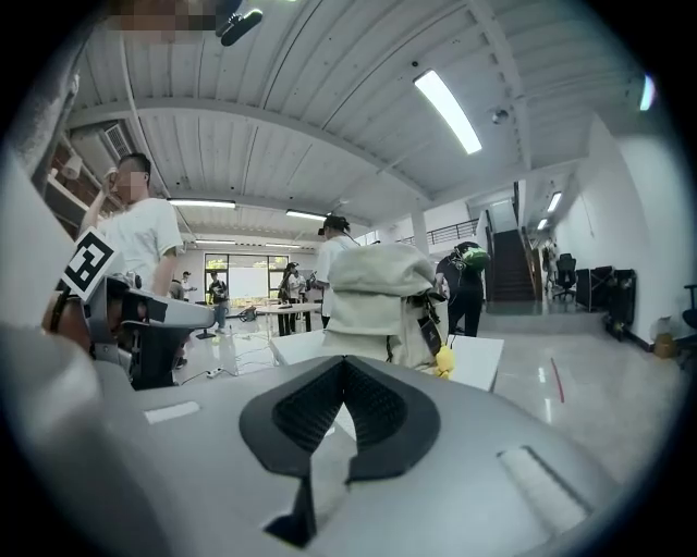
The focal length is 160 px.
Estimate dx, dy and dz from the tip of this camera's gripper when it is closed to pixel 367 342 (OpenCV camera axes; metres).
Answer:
(0.059, 0.115, 0.285)

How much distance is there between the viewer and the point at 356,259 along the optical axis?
1.439 feet

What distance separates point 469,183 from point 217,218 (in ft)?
18.294

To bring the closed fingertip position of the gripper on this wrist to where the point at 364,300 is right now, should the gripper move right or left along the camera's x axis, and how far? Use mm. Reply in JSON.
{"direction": "right", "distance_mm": 53}

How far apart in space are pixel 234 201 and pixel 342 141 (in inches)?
77.49

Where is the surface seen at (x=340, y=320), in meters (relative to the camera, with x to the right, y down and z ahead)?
(-0.019, 0.131, 0.464)

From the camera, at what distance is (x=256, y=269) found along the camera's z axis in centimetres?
429.7

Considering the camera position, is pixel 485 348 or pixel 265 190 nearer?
pixel 485 348

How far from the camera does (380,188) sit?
9.538 ft

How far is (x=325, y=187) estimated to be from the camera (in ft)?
9.269

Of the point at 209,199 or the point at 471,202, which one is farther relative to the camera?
the point at 471,202

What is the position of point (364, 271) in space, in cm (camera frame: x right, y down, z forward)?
(4.5, -1.0, 41.5)

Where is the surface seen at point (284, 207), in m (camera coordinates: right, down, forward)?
(-1.268, -1.396, 3.092)

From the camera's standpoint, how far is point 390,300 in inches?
14.64

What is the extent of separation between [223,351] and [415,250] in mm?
3140

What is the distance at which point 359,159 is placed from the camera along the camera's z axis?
77.14 inches

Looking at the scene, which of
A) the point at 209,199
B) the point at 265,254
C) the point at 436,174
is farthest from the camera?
the point at 265,254

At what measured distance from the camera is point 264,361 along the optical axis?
2.005m

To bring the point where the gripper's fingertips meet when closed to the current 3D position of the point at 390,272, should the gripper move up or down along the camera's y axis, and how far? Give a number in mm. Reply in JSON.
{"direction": "up", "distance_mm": 59}

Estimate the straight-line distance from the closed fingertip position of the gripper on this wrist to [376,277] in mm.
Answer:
298

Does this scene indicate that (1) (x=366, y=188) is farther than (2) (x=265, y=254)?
No

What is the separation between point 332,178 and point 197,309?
2991mm

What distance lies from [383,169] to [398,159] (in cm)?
25.2

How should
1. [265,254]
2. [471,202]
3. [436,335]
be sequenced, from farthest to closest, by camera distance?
[265,254] > [471,202] > [436,335]

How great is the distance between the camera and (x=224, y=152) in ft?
5.203

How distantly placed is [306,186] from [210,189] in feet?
5.868

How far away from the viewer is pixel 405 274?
35.8cm
